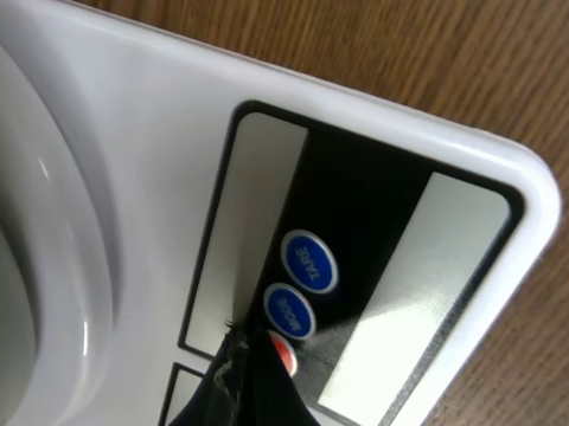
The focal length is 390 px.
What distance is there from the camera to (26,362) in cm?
8.8

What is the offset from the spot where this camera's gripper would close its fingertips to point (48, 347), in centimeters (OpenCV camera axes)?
(-5.5, 0.2, 0.2)

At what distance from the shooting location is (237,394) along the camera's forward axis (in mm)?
62

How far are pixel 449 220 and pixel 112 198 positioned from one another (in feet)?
0.25

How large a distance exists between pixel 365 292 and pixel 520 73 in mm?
53

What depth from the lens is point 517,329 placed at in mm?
92

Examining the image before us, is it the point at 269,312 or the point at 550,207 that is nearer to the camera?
the point at 550,207

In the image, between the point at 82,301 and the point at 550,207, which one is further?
the point at 82,301

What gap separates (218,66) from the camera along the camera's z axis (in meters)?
0.07

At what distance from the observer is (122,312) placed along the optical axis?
10.3cm

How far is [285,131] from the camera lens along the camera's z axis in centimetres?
7.5

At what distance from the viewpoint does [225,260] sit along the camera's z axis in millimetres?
89

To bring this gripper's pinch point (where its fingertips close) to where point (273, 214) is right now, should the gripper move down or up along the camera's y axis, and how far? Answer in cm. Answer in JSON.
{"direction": "up", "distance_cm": 3.3}

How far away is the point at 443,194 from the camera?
7.2cm

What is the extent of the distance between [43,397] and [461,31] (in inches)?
5.52

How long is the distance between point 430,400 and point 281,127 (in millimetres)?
69

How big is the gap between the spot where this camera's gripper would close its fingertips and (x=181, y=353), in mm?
23

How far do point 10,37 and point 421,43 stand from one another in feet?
0.31

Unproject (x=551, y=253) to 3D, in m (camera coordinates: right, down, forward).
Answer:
(0.056, 0.009, 0.085)

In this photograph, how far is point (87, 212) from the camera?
3.53 inches

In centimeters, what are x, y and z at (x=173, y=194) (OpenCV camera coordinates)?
(-2.6, -0.4, 8.8)

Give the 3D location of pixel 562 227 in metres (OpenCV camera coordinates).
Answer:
(0.057, 0.003, 0.083)

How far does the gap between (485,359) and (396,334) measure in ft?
0.10

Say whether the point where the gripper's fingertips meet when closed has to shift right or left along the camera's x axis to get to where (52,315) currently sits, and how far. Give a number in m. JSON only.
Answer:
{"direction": "left", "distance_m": 0.051}
